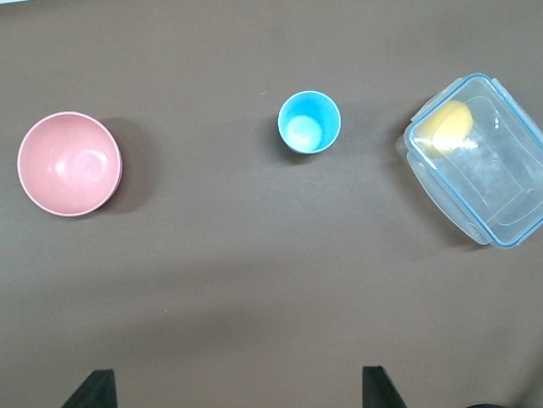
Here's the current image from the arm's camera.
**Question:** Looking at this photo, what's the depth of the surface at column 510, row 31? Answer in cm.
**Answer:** 60.2 centimeters.

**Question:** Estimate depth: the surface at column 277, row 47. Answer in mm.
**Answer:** 600 millimeters.

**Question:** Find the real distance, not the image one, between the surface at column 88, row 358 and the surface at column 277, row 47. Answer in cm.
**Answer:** 52.0 centimeters.

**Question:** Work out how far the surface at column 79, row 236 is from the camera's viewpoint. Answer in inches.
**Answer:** 23.3 inches.

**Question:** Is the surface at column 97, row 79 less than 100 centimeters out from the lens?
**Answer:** Yes.

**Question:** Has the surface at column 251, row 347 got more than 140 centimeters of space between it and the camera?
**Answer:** No.

